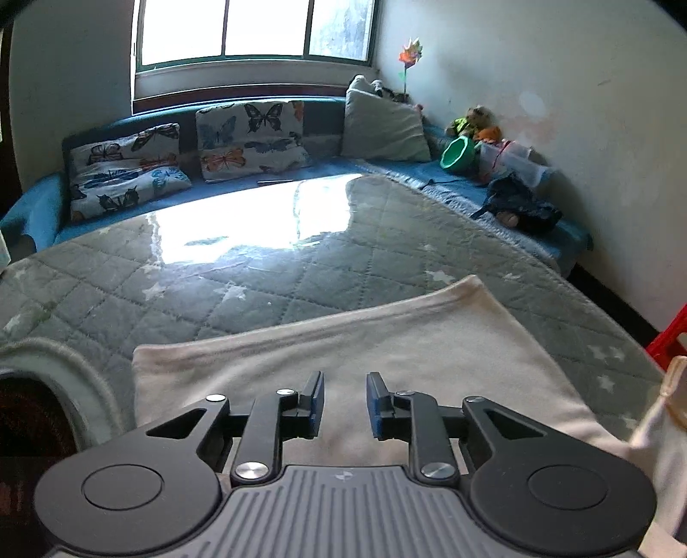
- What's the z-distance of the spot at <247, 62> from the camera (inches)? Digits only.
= 69.1
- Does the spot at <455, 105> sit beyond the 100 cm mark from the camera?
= Yes
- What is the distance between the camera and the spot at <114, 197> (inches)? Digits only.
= 40.8
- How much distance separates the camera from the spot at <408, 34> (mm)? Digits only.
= 1833
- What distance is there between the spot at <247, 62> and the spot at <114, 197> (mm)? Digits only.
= 1520
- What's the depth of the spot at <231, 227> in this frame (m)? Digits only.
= 0.342
